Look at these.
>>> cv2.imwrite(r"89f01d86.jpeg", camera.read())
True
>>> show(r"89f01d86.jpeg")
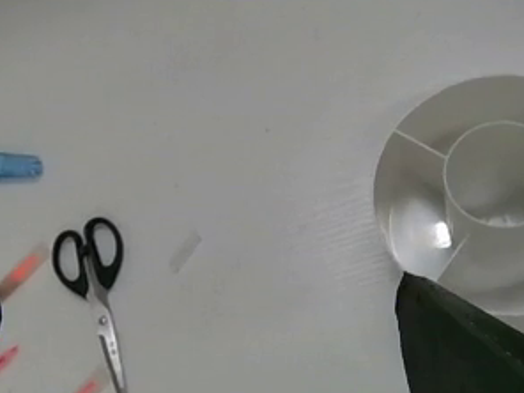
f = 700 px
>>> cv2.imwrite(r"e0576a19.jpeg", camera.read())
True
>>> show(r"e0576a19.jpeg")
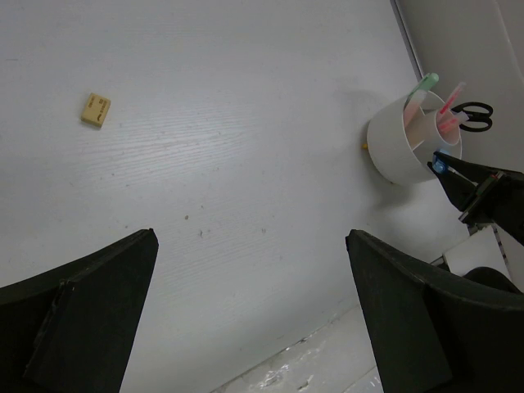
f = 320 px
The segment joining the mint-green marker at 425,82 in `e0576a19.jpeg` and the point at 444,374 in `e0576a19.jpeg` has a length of 50 cm.
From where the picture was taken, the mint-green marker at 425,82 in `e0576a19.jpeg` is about 47 cm away.
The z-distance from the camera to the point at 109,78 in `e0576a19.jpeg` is 38 cm.
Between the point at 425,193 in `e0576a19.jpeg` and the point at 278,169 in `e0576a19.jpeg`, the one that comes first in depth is the point at 278,169 in `e0576a19.jpeg`.
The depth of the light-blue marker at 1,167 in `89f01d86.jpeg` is 62 cm.
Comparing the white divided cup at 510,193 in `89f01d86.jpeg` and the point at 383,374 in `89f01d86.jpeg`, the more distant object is the point at 383,374 in `89f01d86.jpeg`.
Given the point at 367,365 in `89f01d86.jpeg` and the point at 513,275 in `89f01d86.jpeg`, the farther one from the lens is the point at 367,365 in `89f01d86.jpeg`.
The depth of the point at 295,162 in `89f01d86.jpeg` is 56 cm.
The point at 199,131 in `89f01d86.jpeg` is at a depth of 59 cm.
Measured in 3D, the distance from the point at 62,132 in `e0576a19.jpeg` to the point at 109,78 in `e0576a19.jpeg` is 9 cm.
